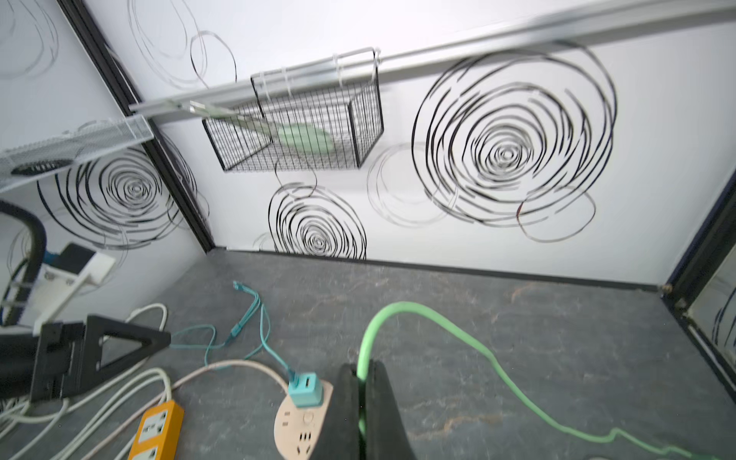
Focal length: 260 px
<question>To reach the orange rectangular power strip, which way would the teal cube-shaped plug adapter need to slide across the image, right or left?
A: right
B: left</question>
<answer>B</answer>
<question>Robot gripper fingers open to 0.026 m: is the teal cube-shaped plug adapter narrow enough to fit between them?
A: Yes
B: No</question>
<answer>B</answer>
